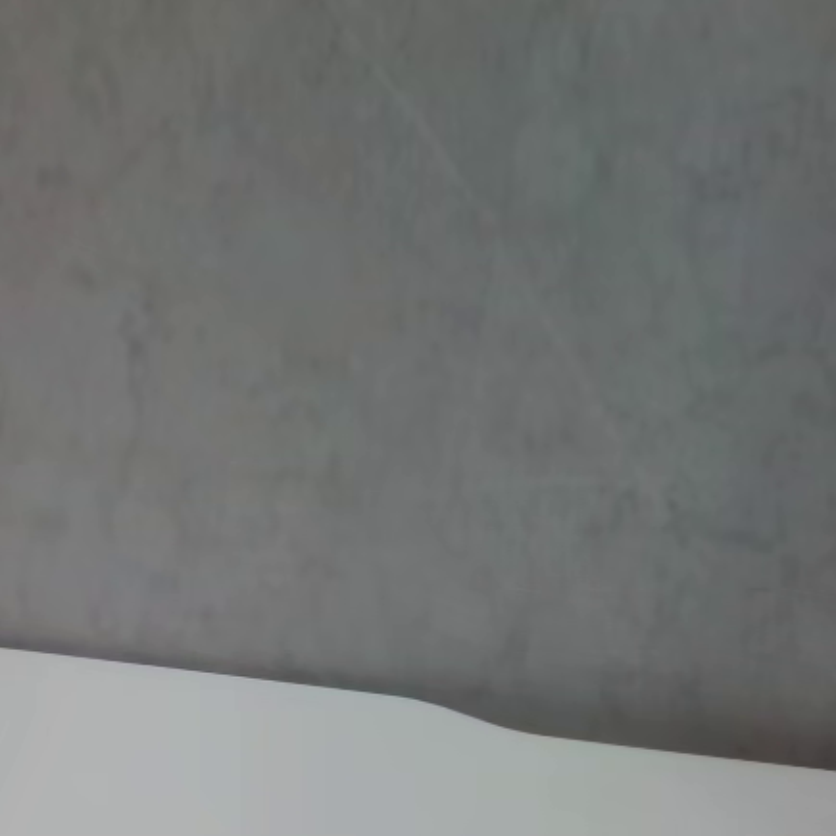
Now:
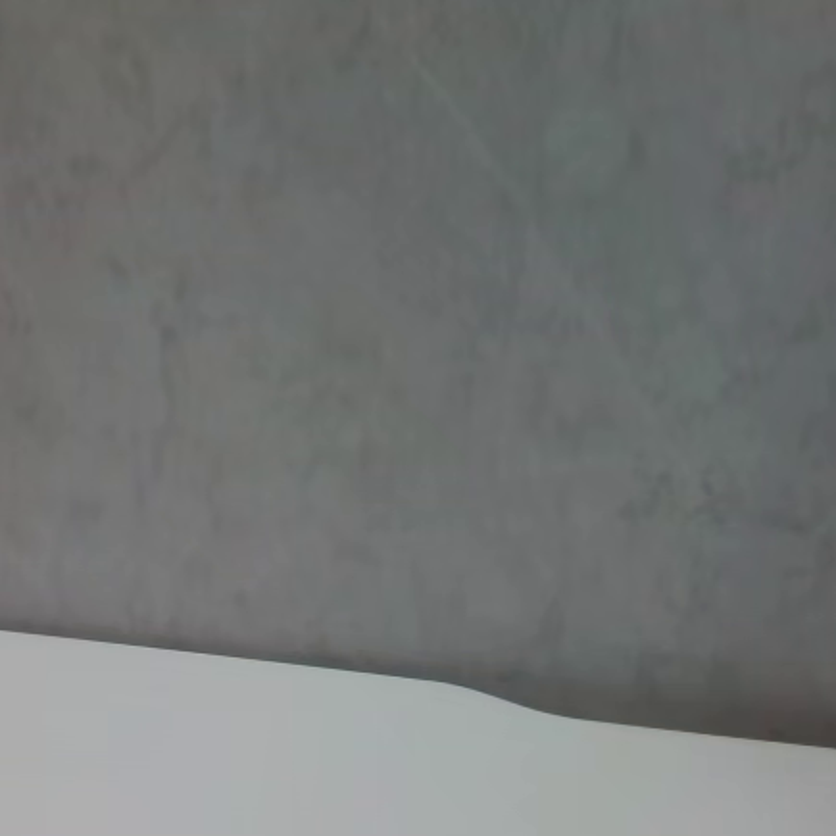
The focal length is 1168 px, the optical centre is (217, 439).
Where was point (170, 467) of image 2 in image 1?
[136, 480]
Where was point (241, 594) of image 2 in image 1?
[207, 609]
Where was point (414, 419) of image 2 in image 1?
[381, 435]
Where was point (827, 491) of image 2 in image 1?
[791, 510]
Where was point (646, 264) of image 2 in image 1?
[612, 282]
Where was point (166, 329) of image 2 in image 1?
[133, 341]
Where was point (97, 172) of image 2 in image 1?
[65, 183]
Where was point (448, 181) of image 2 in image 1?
[416, 197]
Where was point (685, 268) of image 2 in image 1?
[650, 286]
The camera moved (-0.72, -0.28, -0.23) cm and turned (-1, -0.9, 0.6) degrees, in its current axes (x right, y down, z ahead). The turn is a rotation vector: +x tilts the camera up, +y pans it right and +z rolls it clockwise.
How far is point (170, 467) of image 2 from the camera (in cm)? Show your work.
Match in image 1: (136, 480)
Lens distortion: small
Corrected for the turn = (136, 480) rotated by (1, 0.9, -0.6) degrees = (155, 460)
Shift in x = 155 - 170 = -15 px
Pixels from centre = 155 - 217 = -62 px
Depth = (focal length · move right - pixels from centre · move ahead) / shift = (1168 · (-0.72) - (-62) · (-0.23)) / (-15) = (-840.96 - 14.26) / (-15) = -855.22 / (-15) = 57.0 cm
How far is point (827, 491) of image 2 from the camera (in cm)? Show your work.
Match in image 1: (791, 510)
Lens distortion: too large to triangulate
Depth ≈ 54.6 cm
